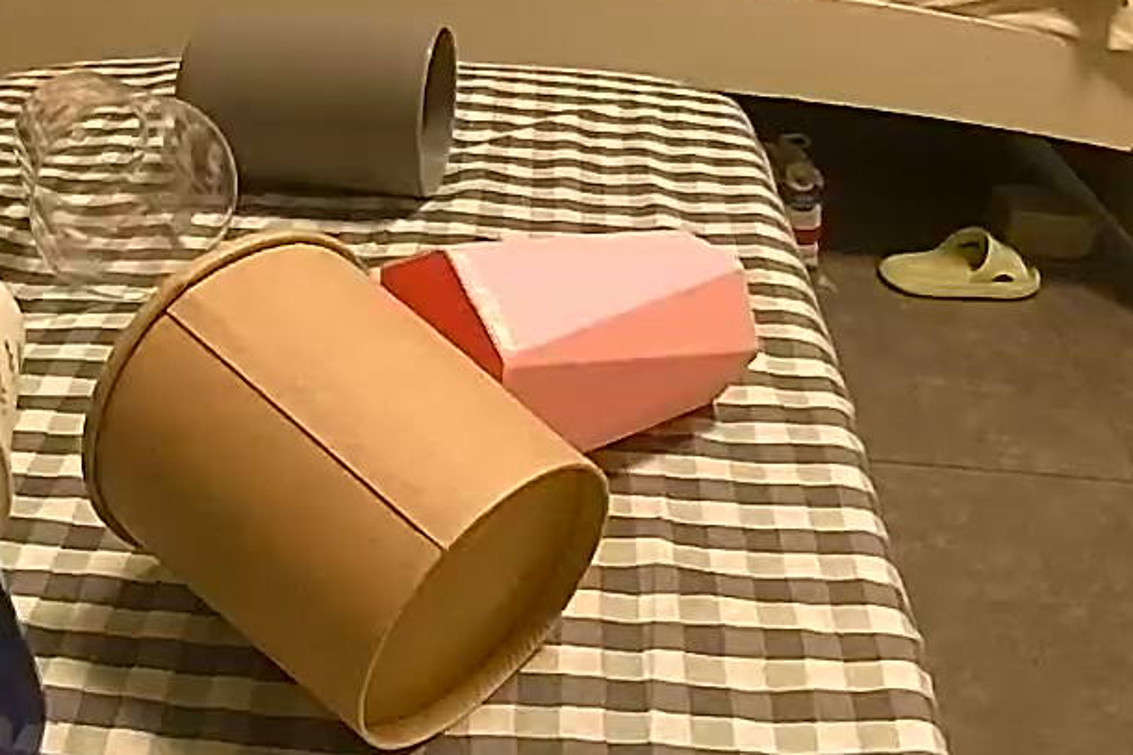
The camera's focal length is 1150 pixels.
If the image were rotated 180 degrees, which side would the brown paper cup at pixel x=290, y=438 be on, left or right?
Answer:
right
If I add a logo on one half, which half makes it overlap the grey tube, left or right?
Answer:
left
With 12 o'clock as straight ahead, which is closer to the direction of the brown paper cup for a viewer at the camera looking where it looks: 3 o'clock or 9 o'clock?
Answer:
9 o'clock
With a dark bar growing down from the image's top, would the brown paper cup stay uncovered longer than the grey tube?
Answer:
yes
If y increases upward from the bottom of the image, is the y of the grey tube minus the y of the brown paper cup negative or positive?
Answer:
positive
